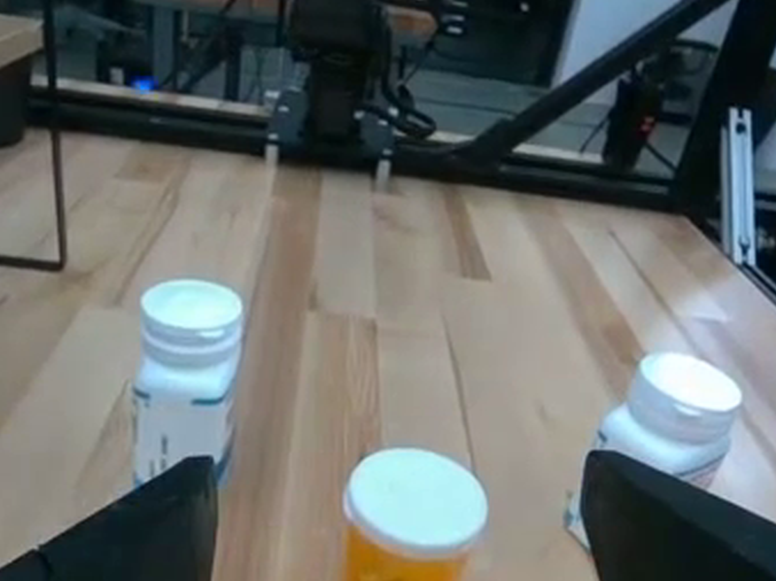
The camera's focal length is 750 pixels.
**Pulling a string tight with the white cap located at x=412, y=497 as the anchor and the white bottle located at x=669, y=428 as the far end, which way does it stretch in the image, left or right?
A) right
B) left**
A) right

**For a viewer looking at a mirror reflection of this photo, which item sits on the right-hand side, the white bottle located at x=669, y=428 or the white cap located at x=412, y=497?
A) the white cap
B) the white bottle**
A) the white cap

